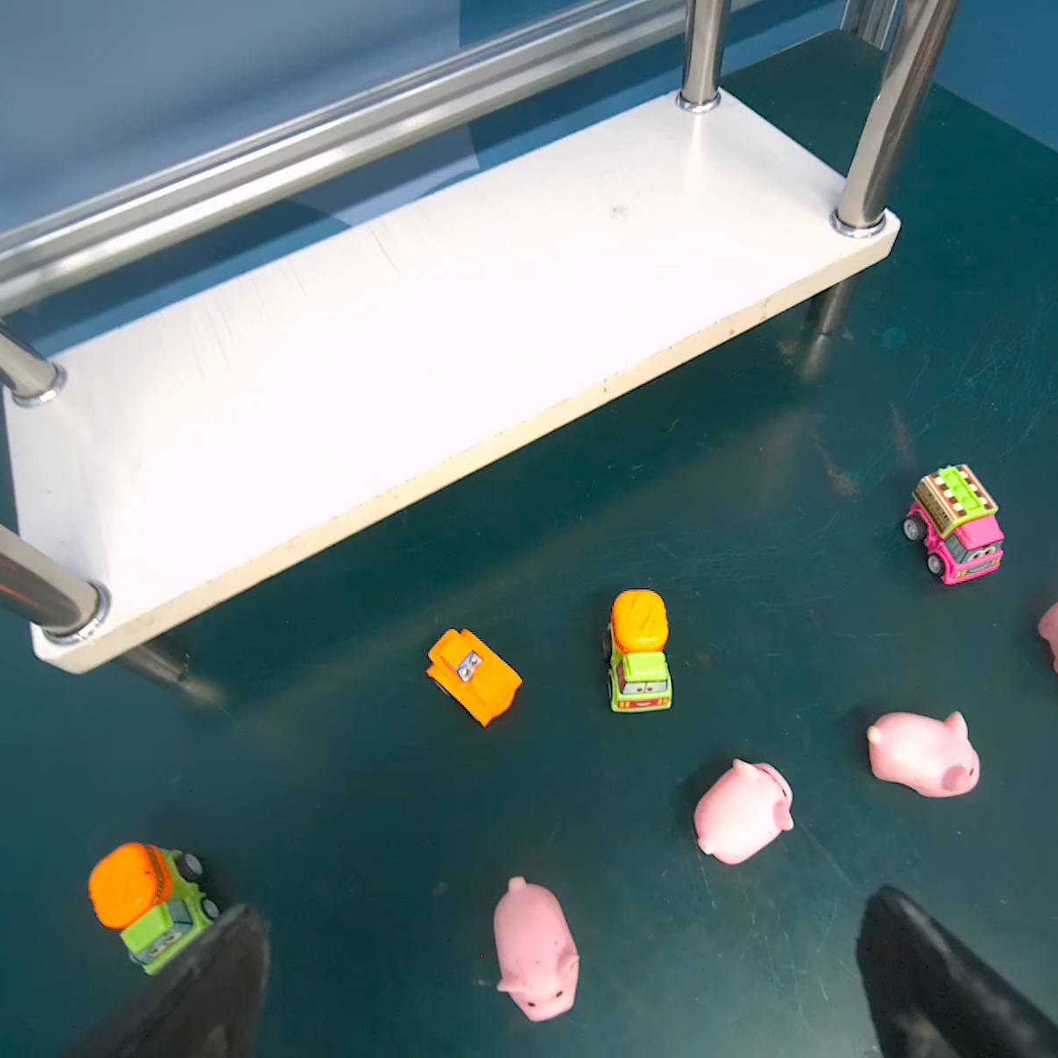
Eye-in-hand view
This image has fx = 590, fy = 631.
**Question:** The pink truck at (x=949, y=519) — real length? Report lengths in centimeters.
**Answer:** Somewhere around 5.5 cm.

